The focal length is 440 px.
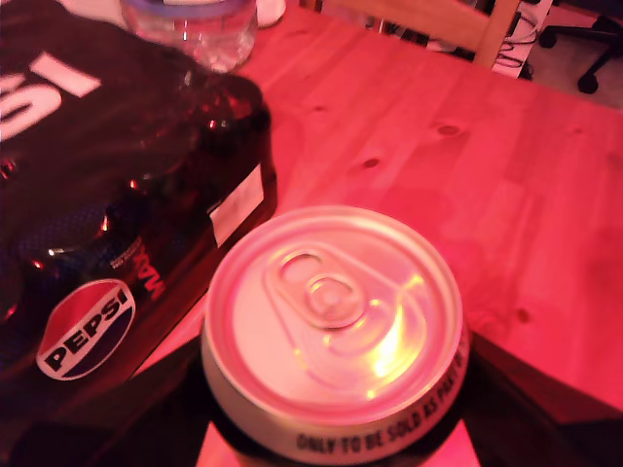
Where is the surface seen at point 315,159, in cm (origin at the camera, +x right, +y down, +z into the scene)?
(-0.2, -8.2, 45.3)

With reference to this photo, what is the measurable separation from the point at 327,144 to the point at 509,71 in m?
1.003

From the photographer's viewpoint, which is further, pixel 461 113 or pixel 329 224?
pixel 461 113

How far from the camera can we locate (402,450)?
0.265 feet

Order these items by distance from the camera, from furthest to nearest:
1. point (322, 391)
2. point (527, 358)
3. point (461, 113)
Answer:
1. point (461, 113)
2. point (527, 358)
3. point (322, 391)

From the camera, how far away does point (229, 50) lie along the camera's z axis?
1.686 feet

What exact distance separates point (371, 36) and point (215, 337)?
0.616m

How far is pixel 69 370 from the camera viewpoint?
0.791 feet

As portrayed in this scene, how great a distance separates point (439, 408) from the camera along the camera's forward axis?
0.083 metres

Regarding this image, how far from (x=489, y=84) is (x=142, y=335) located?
503 millimetres

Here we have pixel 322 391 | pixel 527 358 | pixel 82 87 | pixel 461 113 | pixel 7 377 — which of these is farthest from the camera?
pixel 461 113

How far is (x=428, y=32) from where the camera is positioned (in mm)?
675

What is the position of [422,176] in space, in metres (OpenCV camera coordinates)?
(0.107, -0.064, 0.449)

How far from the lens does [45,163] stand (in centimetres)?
25.4

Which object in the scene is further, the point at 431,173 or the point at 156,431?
the point at 431,173

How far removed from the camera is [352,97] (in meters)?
0.524

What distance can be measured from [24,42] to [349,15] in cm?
52.2

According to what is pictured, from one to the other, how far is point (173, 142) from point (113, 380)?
15.5 cm

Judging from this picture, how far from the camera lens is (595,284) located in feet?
1.247

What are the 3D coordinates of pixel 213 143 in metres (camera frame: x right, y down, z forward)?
(-0.067, -0.062, 0.285)

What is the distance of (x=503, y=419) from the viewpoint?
0.094 m

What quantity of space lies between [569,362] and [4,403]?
0.362 metres

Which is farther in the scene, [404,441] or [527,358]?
[527,358]
